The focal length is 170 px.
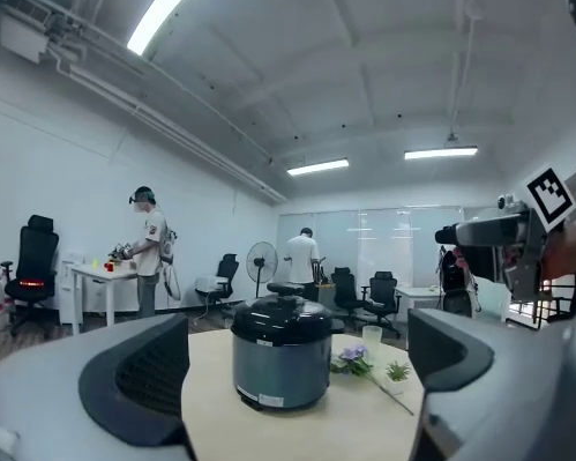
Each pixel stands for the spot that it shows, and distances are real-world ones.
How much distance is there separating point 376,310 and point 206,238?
334.8 centimetres

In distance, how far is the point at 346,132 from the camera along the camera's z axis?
310.7cm

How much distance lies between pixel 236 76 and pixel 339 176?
126.26 inches

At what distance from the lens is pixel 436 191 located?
3001 mm

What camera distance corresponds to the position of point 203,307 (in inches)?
121.80

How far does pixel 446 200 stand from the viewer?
285.9 centimetres

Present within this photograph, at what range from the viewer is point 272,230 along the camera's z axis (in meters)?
5.022

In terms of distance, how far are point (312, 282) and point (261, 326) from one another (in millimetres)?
2478

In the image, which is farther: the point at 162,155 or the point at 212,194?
the point at 212,194

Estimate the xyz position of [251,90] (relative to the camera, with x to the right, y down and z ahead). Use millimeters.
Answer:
(-688, -2408, 2540)

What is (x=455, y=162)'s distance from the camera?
2.789 meters

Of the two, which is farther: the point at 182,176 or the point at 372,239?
the point at 372,239

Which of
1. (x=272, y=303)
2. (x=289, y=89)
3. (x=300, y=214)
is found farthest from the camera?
(x=300, y=214)

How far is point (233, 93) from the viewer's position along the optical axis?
8.501 ft

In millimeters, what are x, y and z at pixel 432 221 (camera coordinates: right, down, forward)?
(3049, -208, 2973)

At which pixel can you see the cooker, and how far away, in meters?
(277,354), 0.293 meters

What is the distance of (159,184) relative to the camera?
253.3cm

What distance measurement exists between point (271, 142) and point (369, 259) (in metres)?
3.553
